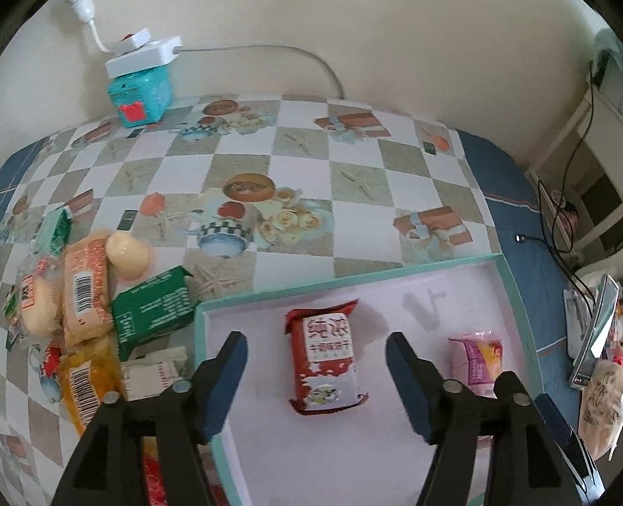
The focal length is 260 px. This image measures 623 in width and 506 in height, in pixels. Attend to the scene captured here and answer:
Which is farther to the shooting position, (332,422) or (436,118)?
(436,118)

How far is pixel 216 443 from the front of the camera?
0.120 meters

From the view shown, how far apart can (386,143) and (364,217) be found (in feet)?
0.456

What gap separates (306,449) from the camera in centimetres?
14.5

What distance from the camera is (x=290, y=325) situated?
0.167 m

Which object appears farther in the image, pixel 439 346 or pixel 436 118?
pixel 436 118

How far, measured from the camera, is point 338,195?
256 mm

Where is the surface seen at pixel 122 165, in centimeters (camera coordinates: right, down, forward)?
(-24.2, -11.7, 25.0)

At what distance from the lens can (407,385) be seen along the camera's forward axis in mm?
80

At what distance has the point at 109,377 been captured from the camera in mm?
135

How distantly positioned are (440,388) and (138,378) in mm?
186

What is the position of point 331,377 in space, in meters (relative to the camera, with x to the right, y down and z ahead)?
(0.012, 0.080, 0.150)

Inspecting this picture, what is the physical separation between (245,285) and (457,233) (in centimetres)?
23.1

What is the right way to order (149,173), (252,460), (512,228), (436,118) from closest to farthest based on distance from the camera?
(252,460), (149,173), (512,228), (436,118)

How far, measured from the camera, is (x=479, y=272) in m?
0.232

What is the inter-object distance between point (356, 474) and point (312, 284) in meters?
0.154

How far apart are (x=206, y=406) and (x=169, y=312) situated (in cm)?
11.7

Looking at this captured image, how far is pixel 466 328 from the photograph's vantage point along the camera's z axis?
20.4 cm

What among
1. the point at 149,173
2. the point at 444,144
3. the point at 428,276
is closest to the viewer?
the point at 428,276

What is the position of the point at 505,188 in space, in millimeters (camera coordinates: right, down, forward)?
(317, -113, 323)

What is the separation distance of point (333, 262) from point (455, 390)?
161mm

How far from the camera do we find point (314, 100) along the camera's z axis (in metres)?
0.336

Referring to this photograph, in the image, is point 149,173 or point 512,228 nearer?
point 149,173
